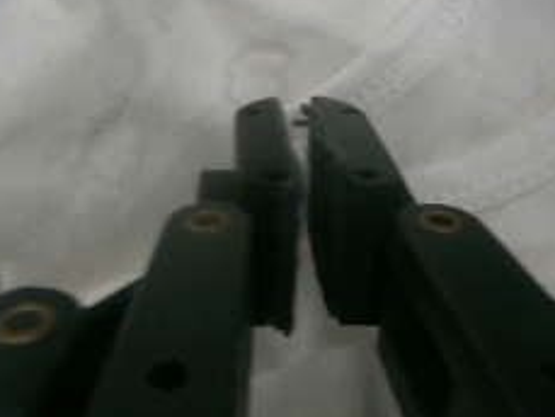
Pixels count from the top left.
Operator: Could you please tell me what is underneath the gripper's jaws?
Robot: A piece of pale fabric with stitched seams is underneath the gripper's jaws.
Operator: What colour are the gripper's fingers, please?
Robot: The gripper's fingers are black.
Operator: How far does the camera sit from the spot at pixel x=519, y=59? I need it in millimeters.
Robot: 99 mm
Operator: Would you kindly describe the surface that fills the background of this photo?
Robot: The background is a soft, wrinkled, whitish cloth with visible stitching.
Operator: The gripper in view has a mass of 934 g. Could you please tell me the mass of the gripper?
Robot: 934 g
